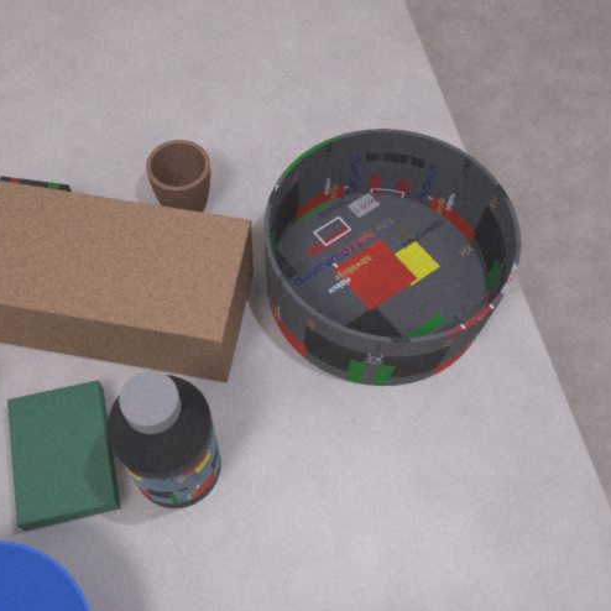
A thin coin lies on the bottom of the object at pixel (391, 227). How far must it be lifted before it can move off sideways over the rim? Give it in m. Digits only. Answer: 0.068
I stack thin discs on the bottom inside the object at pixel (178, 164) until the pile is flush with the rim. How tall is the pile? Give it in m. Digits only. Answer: 0.045
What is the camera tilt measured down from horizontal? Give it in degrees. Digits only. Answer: 61
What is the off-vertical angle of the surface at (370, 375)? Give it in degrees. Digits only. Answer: 2
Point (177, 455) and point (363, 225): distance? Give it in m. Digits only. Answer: 0.258
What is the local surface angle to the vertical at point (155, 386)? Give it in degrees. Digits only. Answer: 90
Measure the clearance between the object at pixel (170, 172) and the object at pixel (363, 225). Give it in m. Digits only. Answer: 0.059
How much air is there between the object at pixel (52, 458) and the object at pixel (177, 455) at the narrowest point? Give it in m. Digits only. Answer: 0.012
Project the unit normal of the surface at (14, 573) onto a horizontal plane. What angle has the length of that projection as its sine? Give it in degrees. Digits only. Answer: 54
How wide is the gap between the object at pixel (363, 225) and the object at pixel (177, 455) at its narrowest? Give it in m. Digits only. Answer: 0.086
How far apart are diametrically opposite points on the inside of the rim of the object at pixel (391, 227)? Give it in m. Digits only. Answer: 0.163
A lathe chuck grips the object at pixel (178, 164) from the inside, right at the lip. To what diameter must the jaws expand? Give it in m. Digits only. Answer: 0.041
